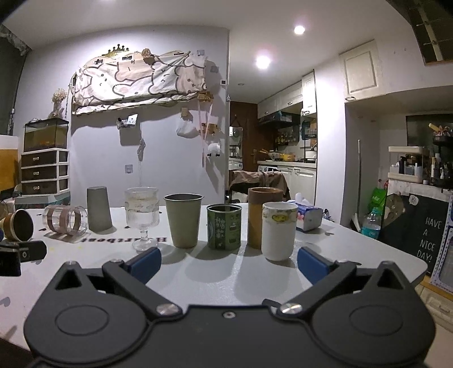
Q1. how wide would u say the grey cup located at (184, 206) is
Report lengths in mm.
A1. Roughly 63 mm.

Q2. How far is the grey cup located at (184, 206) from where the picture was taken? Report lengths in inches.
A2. The camera is 15.5 in from the grey cup located at (184, 206).

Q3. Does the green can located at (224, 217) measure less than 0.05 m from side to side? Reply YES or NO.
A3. NO

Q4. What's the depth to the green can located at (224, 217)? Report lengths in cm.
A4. The depth is 39.9 cm.

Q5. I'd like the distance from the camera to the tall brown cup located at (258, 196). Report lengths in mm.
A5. About 399 mm from the camera.

